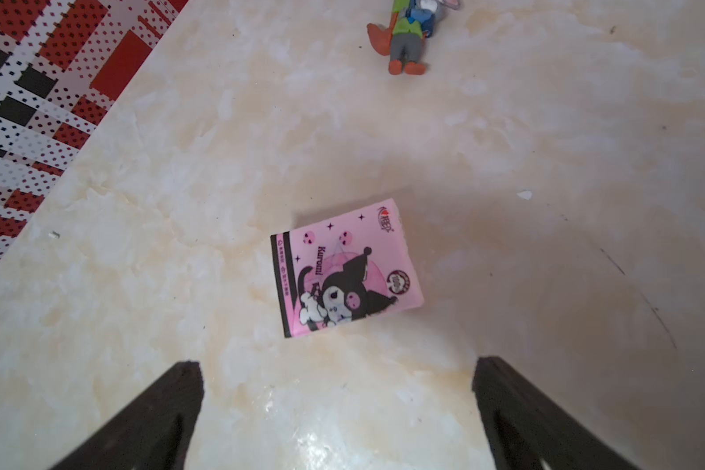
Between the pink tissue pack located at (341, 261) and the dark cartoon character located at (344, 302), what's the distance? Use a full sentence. The direct distance between the pink tissue pack located at (341, 261) and the dark cartoon character located at (344, 302) works out to 0.019m.
